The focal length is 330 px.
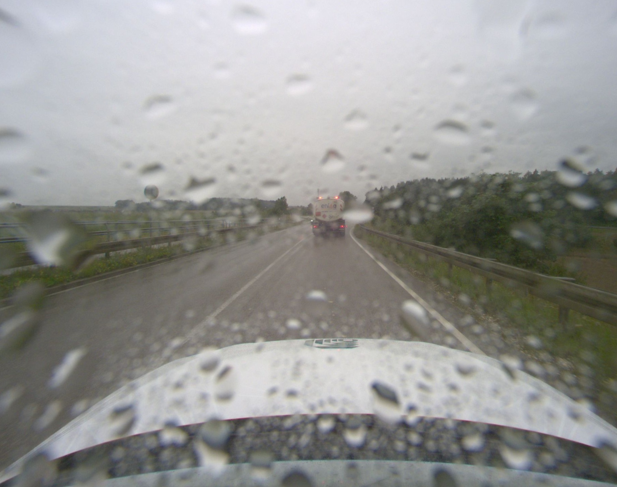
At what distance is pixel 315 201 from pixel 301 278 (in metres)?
16.6

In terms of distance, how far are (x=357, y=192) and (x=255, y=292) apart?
1816 centimetres

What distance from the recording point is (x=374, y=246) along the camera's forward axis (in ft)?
54.5

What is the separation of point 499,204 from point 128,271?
13.9 meters

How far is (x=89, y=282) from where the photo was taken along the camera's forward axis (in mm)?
8437

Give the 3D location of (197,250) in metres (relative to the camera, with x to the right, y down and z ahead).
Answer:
(-4.92, 0.27, 15.16)

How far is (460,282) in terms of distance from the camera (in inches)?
274

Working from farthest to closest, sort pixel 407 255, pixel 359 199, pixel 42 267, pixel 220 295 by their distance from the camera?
pixel 359 199 > pixel 407 255 > pixel 42 267 > pixel 220 295

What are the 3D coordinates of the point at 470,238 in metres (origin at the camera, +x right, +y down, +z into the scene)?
(7.05, -0.22, 13.81)

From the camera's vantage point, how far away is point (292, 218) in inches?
946

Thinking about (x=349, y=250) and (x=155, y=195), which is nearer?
(x=155, y=195)

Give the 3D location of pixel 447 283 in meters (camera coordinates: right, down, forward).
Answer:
(3.08, 0.87, 7.16)

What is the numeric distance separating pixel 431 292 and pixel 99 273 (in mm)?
8288

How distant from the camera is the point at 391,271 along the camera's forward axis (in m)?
8.82

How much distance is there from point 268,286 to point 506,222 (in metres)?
11.1

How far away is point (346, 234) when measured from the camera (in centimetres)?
2397

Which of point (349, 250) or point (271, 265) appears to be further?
point (349, 250)

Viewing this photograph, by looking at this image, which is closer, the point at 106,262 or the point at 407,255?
the point at 106,262

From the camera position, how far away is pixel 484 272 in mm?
5526

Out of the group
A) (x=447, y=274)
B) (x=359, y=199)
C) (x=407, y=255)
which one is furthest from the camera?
(x=359, y=199)

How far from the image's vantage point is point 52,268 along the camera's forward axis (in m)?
8.52

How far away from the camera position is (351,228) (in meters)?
23.9

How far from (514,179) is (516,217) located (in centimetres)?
188
